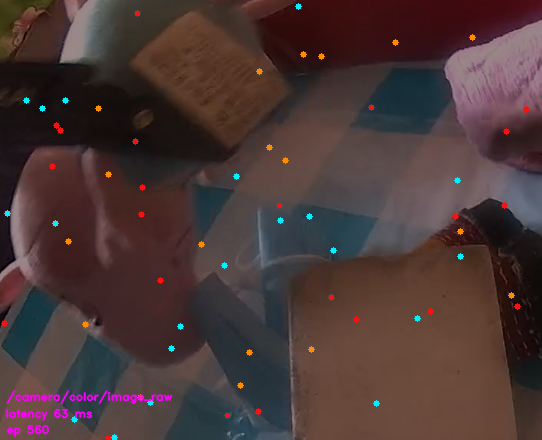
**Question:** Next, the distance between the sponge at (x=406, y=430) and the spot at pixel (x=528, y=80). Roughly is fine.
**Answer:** distance from the sponge at (x=406, y=430) to the spot at pixel (x=528, y=80) is roughly 14 centimeters

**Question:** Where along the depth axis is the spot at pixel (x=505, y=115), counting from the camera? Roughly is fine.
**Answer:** In camera coordinates, the spot at pixel (x=505, y=115) has a depth of 19 centimeters.

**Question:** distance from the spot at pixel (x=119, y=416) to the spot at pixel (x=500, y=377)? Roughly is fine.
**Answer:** distance from the spot at pixel (x=119, y=416) to the spot at pixel (x=500, y=377) is roughly 25 centimeters

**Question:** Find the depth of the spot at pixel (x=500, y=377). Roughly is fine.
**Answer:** From the look of it, the spot at pixel (x=500, y=377) is 12 centimeters from the camera.

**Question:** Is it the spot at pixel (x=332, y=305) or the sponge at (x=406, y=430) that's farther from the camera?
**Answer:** Of the spot at pixel (x=332, y=305) and the sponge at (x=406, y=430), the one farther from the camera is the spot at pixel (x=332, y=305).

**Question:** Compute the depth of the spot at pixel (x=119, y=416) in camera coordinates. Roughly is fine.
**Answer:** In camera coordinates, the spot at pixel (x=119, y=416) has a depth of 31 centimeters.

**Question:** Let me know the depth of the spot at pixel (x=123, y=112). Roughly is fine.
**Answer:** From the lens, the spot at pixel (x=123, y=112) is about 17 centimeters away.

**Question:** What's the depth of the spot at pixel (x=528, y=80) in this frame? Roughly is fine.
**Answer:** In this image, the depth of the spot at pixel (x=528, y=80) is roughly 19 centimeters.

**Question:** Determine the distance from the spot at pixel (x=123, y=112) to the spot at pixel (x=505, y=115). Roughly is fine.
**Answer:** A straight line from the spot at pixel (x=123, y=112) to the spot at pixel (x=505, y=115) would be 13 centimeters long.

